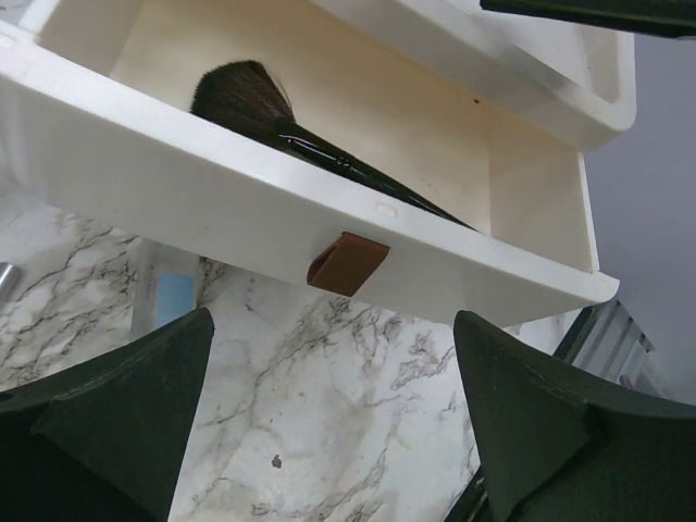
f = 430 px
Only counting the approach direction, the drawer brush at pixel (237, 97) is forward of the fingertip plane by 11.4 centimeters.
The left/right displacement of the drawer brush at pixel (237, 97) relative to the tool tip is 4.8 centimeters to the left.
